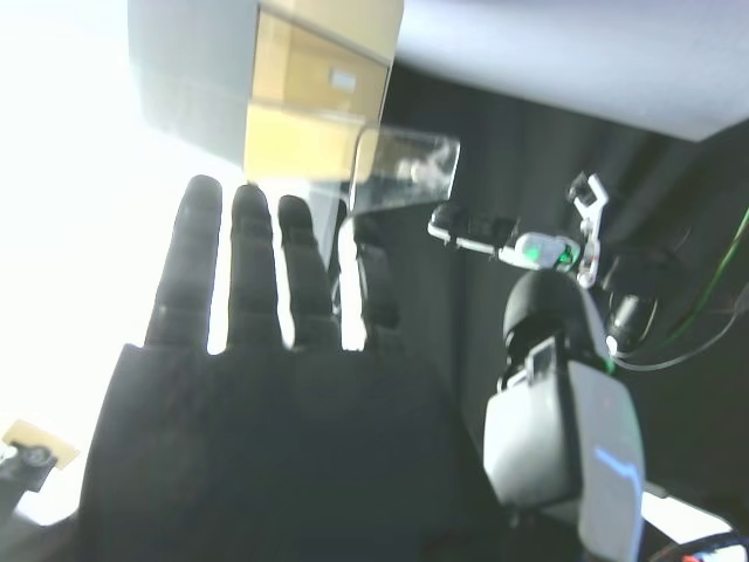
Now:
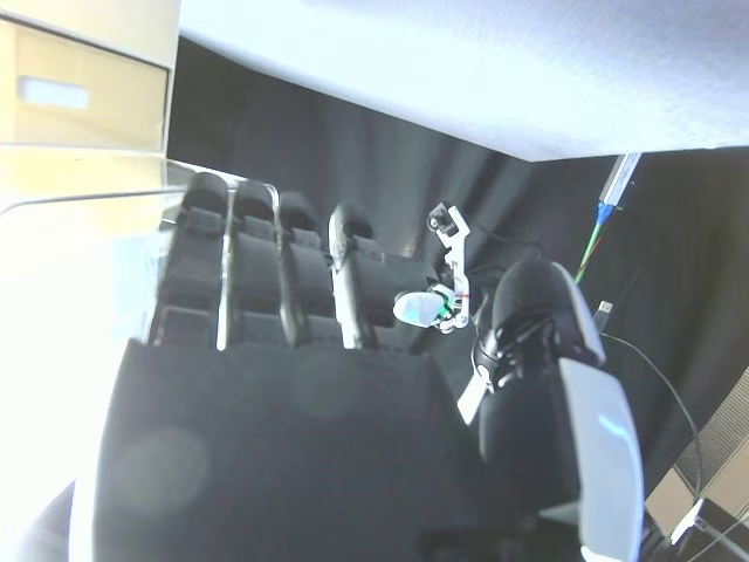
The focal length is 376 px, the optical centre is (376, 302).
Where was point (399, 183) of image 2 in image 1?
[548, 167]
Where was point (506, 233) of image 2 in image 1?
[664, 221]
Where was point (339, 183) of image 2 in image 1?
[488, 168]
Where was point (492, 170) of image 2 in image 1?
[651, 153]
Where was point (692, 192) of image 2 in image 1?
out of view
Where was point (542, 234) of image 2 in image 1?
[709, 223]
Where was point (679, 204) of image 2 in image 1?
out of view
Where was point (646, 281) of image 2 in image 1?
out of view
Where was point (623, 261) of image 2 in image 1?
out of view
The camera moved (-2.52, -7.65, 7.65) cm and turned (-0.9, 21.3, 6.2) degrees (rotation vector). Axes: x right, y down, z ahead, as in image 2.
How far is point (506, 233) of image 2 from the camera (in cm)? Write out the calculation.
Match in image 1: (664, 221)
Lens distortion: too large to triangulate
Depth by eye ≈ 84.3 cm
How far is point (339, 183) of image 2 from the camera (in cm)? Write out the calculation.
Match in image 1: (488, 168)
Lens distortion: small
Corrected for the turn = (488, 168) rotated by (0.9, -21.3, -6.2) degrees = (331, 162)
Shift in y = 162 − 183 = -21 px
Pixels from centre = 162 − 302 = -140 px
Depth = (focal length × move down − pixels from centre × move ahead) / shift = (376 × (-7.65) − (-140) × 7.65) / (-21) = (-2876.4 − (-1071)) / (-21) = -1805.4 / (-21) = 86.0 cm
